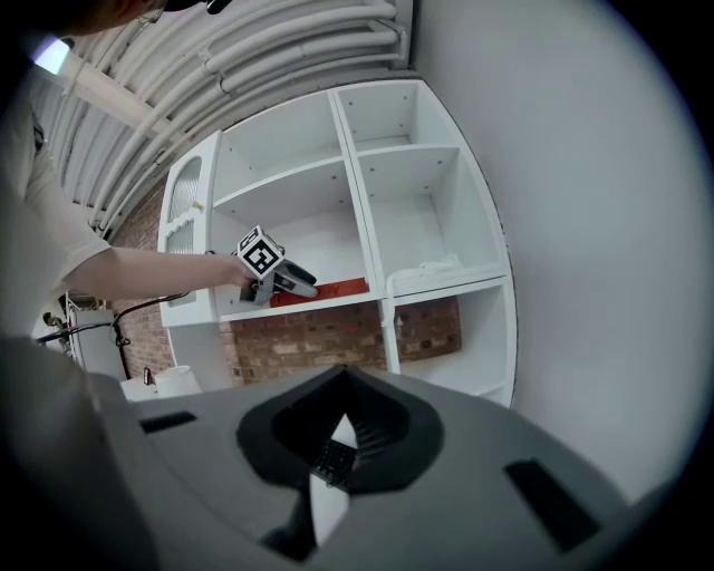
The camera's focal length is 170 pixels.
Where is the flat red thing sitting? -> It's on a shelf of the white unit, next to the hand-held gripper.
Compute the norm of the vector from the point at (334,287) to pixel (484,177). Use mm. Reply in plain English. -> The actual distance between the point at (334,287) and pixel (484,177) is close to 832 millimeters.
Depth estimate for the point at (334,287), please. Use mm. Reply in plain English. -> Looking through the camera, the point at (334,287) is about 394 millimeters away.
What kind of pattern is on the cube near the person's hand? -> It has a black-and-white square marker pattern, like a fiducial tag.
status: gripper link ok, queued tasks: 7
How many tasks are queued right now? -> 7 tasks
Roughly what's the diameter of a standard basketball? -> About 24 cm
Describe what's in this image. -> A fisheye view of a person reaching into a mostly empty white shelving unit with a hand-held device that has a black-and-white marker cube, with pipes overhead and a plain wall to the right.
